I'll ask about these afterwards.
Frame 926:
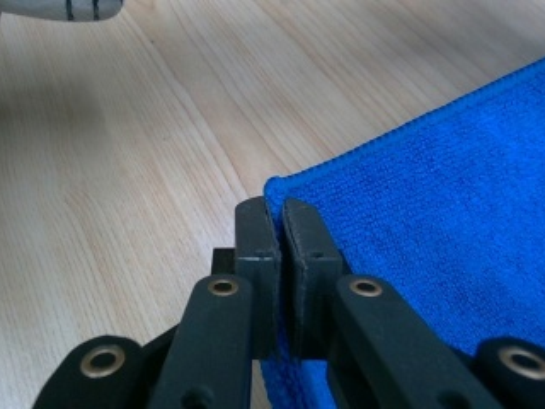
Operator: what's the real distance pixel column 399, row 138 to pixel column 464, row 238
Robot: Approx. 4.7cm
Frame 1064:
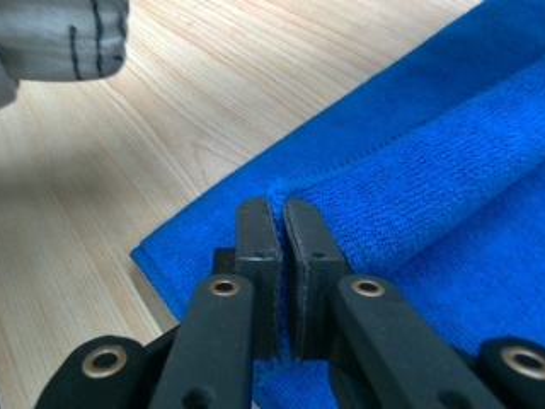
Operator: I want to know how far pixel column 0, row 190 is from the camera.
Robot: Approx. 19.1cm
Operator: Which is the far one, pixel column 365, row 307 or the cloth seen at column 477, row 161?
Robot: The cloth seen at column 477, row 161
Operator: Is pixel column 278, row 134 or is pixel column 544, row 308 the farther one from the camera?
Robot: Pixel column 278, row 134
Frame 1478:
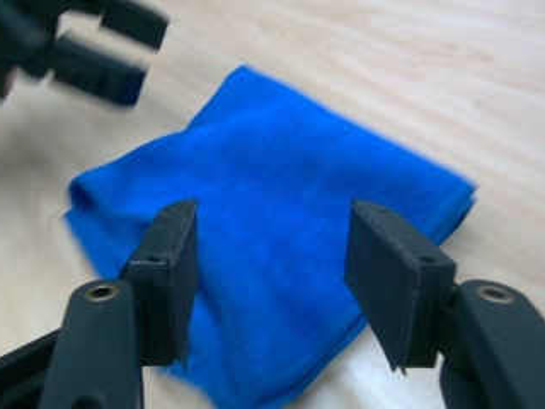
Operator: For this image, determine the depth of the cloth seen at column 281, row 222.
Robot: Approx. 17.2cm
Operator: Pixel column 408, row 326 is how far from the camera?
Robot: Approx. 7.4cm
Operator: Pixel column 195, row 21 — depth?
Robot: Approx. 35.8cm
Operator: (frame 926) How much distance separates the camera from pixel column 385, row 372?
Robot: Approx. 5.1cm
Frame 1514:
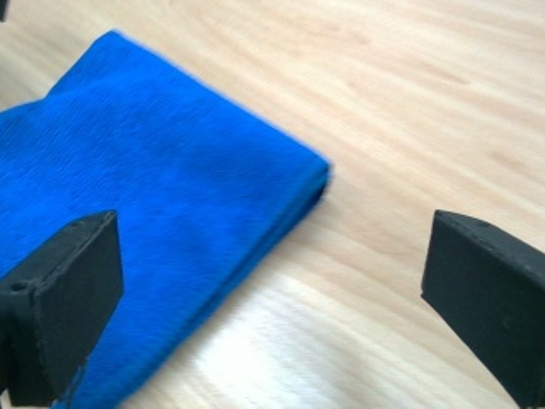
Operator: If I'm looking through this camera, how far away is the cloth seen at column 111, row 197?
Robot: Approx. 15.6cm
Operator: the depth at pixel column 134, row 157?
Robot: Approx. 16.0cm
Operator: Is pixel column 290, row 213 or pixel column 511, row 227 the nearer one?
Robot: Pixel column 290, row 213
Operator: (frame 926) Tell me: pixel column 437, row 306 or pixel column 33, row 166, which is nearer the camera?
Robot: Pixel column 437, row 306
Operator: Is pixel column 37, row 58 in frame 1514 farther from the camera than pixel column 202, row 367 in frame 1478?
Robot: Yes
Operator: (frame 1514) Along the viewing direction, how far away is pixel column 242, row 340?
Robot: Approx. 13.8cm
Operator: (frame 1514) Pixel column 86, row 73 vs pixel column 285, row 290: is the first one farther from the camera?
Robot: Yes
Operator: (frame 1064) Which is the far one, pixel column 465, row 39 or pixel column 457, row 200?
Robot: Pixel column 465, row 39
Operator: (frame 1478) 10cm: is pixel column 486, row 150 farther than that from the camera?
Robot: Yes
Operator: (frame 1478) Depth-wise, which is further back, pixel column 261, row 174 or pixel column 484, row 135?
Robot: Pixel column 484, row 135
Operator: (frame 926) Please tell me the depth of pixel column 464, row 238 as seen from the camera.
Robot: Approx. 14.1cm
